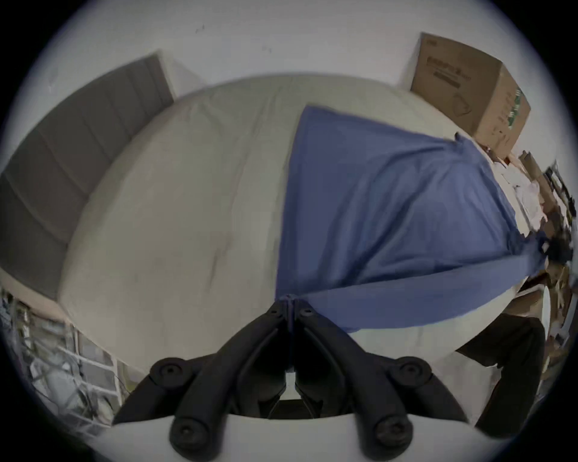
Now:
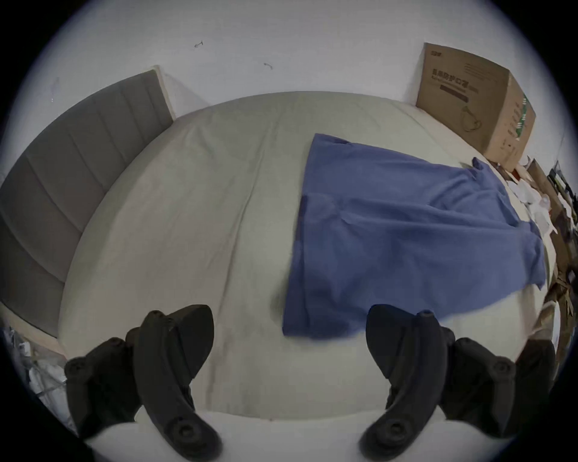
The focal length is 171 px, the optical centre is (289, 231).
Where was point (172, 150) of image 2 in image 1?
[178, 122]
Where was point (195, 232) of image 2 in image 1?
[204, 174]
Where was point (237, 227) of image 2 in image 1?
[240, 167]
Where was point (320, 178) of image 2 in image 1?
[309, 135]
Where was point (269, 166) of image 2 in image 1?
[267, 127]
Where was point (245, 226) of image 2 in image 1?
[247, 166]
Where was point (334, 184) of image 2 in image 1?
[320, 139]
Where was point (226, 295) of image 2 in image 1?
[229, 212]
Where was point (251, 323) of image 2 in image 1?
[249, 230]
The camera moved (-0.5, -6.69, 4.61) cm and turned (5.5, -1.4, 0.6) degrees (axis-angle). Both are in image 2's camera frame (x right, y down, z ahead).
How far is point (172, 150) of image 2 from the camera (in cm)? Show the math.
In image 1: (178, 122)
Lens distortion: too large to triangulate
Estimated depth ≈ 38.2 cm
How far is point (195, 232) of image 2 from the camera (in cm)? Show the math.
In image 1: (204, 174)
Lens distortion: too large to triangulate
Estimated depth ≈ 20.4 cm
